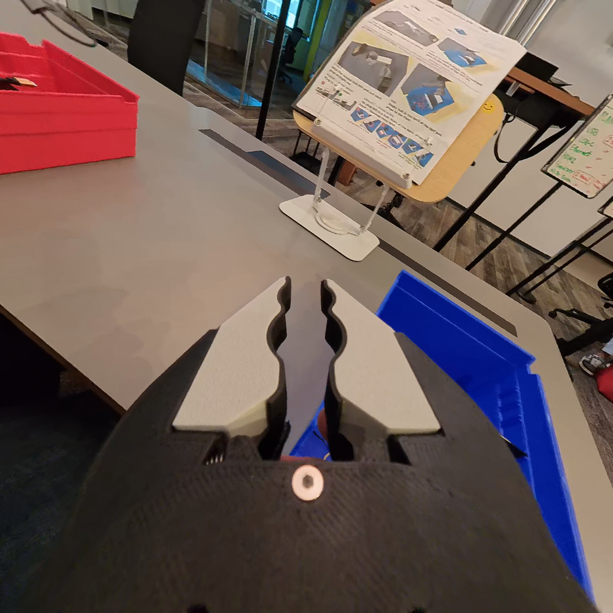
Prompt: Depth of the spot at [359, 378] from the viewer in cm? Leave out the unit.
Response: 7.6

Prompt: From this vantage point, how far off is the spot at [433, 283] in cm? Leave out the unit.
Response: 60.3

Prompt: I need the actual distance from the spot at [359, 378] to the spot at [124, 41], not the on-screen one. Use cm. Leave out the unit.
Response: 548.0

